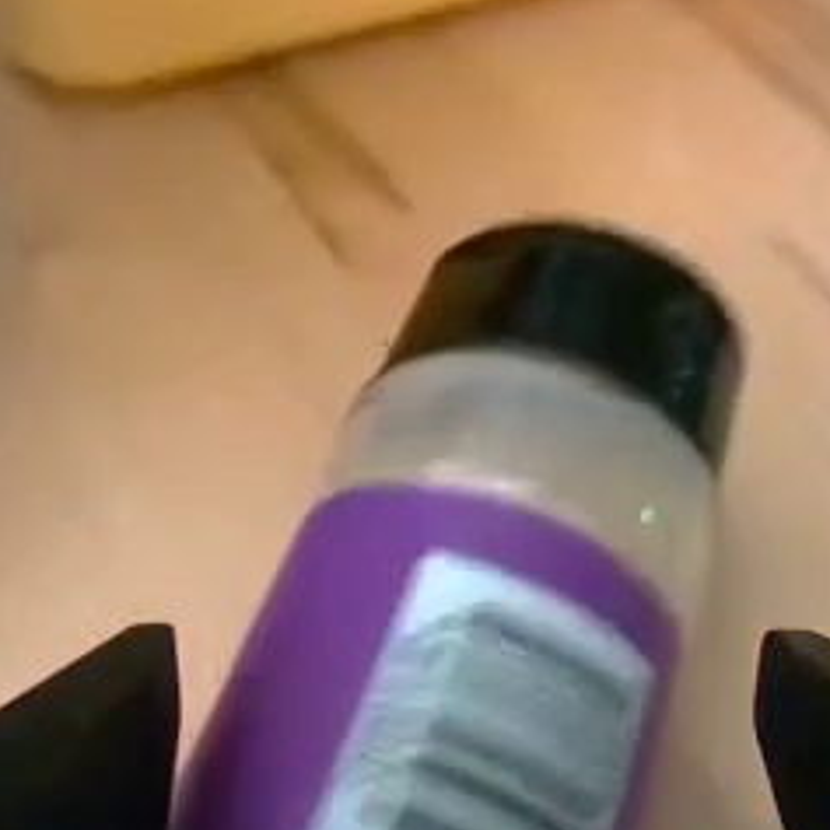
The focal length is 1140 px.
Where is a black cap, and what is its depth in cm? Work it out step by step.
Location: (562, 292)
Endpoints: (428, 279), (740, 371)
Span in pixels = √((740 − 428)² + (371 − 279)²) = 325 px
Real span ≈ 3.9 cm
Distance = focal length × real span / span in pixels = 1140 × 3.9 / 325 = 13.7 cm
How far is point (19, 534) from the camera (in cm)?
15.7
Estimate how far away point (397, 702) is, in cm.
10.0
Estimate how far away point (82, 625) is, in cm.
14.9
